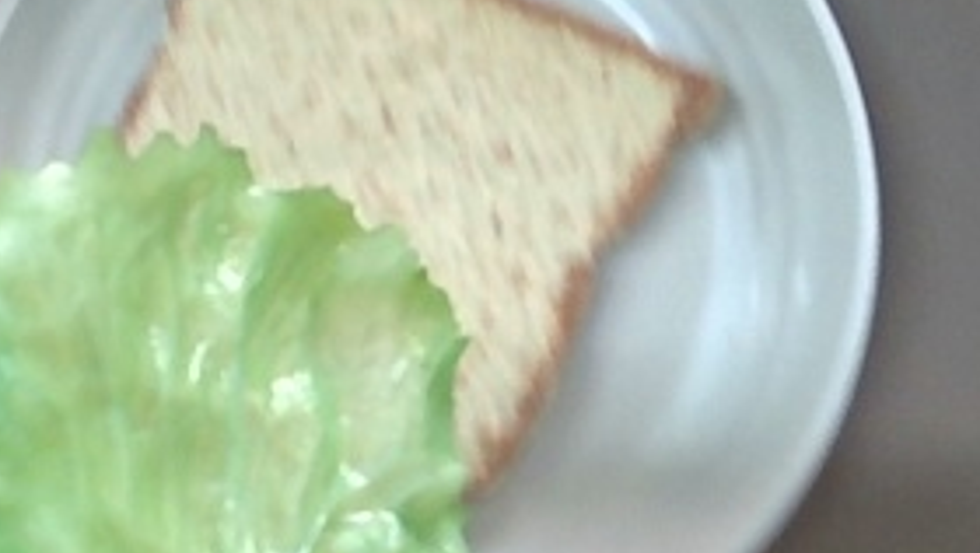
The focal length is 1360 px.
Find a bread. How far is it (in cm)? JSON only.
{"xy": [488, 124], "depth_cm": 27.7}
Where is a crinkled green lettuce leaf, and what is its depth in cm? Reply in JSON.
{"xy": [152, 390], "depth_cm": 14.3}
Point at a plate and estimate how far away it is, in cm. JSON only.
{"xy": [673, 456], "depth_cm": 27.9}
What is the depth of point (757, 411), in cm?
27.0
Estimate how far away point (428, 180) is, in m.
0.280
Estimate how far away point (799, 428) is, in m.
0.263
